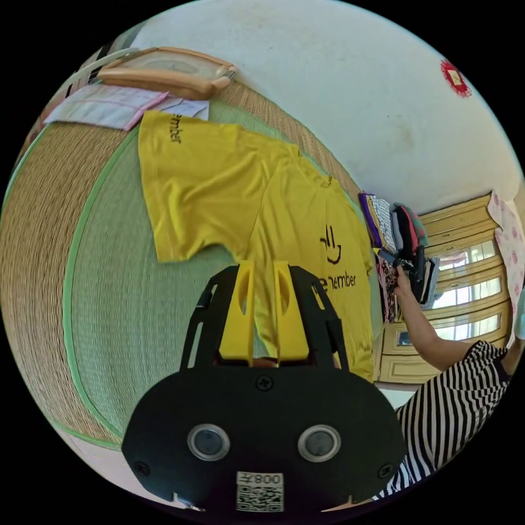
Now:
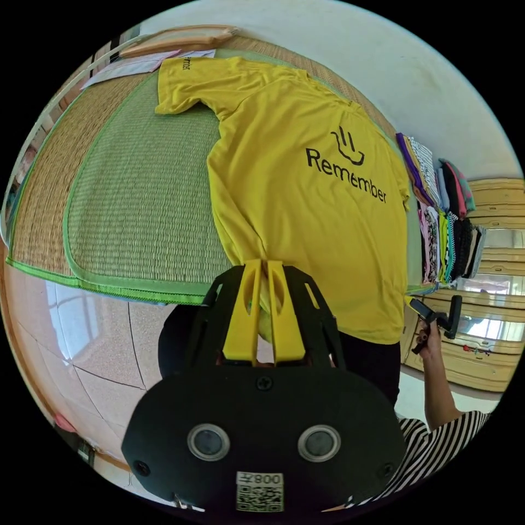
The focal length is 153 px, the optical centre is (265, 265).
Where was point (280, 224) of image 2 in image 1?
hidden
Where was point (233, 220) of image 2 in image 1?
hidden
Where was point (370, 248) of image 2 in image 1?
[346, 335]
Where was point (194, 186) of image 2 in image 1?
hidden
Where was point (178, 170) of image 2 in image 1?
hidden
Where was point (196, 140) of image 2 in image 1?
hidden
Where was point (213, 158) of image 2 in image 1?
hidden
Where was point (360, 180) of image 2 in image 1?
[339, 279]
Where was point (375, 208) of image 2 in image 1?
[349, 297]
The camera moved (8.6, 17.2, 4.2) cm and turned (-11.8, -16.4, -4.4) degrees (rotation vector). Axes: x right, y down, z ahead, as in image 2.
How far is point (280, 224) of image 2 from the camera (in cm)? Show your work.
Same point in image 1: hidden, so can't triangulate
Estimated depth ≈ 19.4 cm
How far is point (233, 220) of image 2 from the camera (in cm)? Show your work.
Same point in image 1: hidden, so can't triangulate
Estimated depth ≈ 16.9 cm
